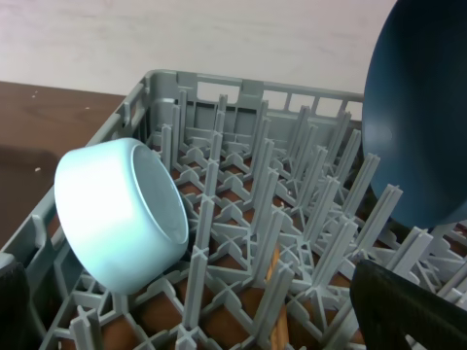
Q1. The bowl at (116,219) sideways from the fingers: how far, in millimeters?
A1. I'd say 45 millimeters to the left.

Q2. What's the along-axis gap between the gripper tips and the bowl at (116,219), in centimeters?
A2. That'd be 9.0 centimeters.

